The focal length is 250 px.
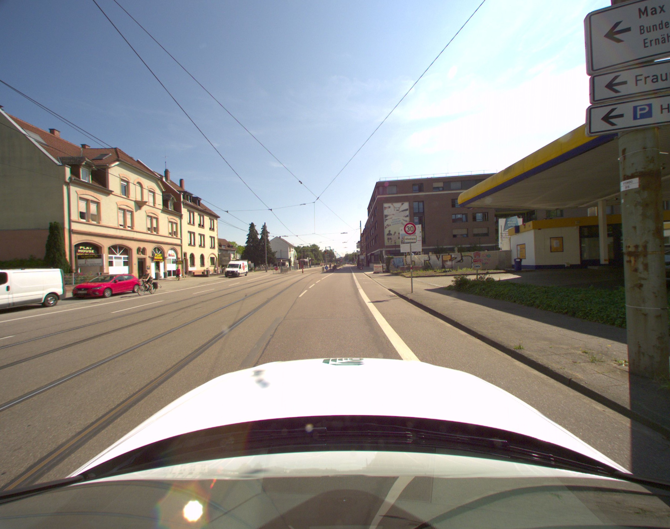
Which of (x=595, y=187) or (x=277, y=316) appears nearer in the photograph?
(x=277, y=316)

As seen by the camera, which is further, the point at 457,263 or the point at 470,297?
the point at 457,263

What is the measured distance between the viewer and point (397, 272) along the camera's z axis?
92.3 ft

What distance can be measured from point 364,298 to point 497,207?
12.7m

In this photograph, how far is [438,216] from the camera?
4846 cm

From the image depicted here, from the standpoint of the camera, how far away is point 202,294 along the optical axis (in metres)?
15.2

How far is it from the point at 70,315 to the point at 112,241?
20.8 metres

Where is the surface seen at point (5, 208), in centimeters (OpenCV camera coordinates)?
(-2766, -450, 2076)

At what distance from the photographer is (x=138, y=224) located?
2897 centimetres

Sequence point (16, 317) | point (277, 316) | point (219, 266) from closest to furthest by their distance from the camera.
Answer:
point (277, 316), point (16, 317), point (219, 266)

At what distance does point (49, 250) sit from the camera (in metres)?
19.9

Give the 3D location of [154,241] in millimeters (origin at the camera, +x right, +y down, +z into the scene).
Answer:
(-23093, -2609, 31199)

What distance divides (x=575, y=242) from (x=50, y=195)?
40.8 m

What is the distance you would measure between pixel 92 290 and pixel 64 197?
38.6 ft

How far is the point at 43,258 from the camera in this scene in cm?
2082

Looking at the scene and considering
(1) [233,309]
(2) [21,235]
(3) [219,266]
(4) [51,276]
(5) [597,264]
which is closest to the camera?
(1) [233,309]

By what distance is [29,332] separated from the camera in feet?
22.1

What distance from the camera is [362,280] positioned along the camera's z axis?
910 inches

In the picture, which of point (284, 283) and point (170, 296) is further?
point (284, 283)

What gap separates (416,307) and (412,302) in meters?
1.14

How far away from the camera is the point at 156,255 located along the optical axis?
31.8 meters

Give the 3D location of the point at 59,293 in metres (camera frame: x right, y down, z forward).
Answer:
(-14.77, 1.58, 13.23)

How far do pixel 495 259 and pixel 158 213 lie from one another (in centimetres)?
3949
